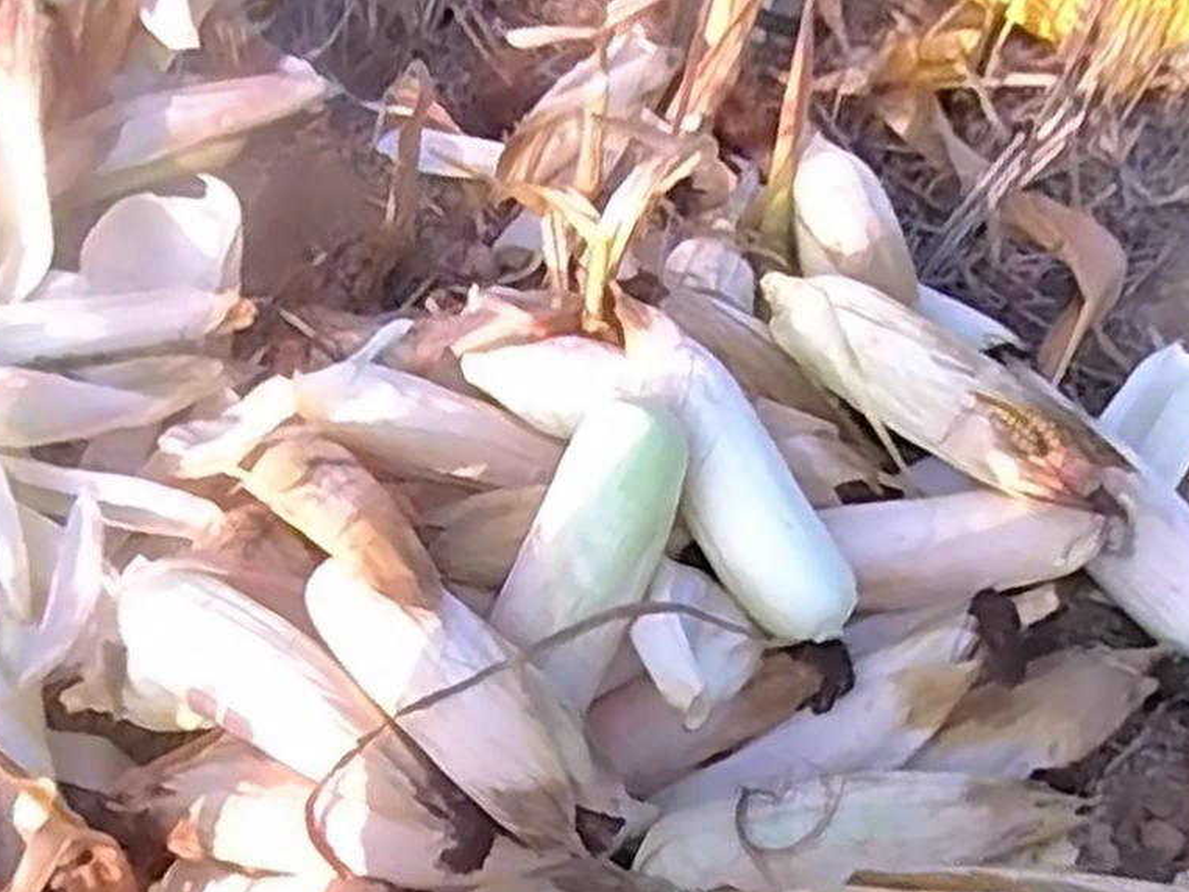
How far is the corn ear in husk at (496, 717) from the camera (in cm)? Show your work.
Edges: (313, 571), (582, 848)
Actual size ≈ 18.8 cm
Size in the image = √((582 - 313)² + (848 - 571)²) = 386 px
Focal length ≈ 1240 px
Distance from the camera = focal length × actual size / size in the image = 1240 × 18.8 / 386 = 60.4 cm
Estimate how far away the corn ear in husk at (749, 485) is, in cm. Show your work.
Edges: (613, 287), (827, 640)
Actual size ≈ 23.9 cm
Size in the image = √((827 - 613)² + (640 - 287)²) = 413 px
Distance from the camera = focal length × actual size / size in the image = 1240 × 23.9 / 413 = 71.8 cm
